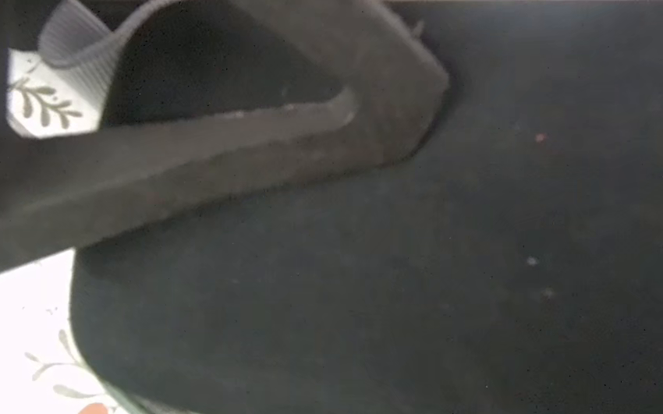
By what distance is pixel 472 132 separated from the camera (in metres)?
0.094

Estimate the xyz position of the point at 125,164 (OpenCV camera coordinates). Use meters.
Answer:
(-0.029, -0.005, 0.072)

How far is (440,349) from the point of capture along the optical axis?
81 mm

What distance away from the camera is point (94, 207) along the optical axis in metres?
0.069

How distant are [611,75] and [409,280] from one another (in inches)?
2.10

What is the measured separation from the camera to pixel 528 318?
0.082 meters

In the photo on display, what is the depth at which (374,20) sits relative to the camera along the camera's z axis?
0.244ft

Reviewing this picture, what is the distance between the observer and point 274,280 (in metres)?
0.087

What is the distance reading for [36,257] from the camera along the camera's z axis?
0.067 meters

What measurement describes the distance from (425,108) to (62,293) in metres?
0.101

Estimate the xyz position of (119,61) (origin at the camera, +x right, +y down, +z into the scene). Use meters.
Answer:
(-0.044, -0.028, 0.107)

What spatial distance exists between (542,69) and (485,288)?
42 millimetres

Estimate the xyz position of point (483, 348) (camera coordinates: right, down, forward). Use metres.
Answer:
(0.023, 0.020, 0.081)

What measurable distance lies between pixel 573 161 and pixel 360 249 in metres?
0.039

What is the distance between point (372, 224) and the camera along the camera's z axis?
0.295 feet

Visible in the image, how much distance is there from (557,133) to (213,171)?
60 millimetres

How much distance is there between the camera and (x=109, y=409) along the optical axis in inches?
4.68
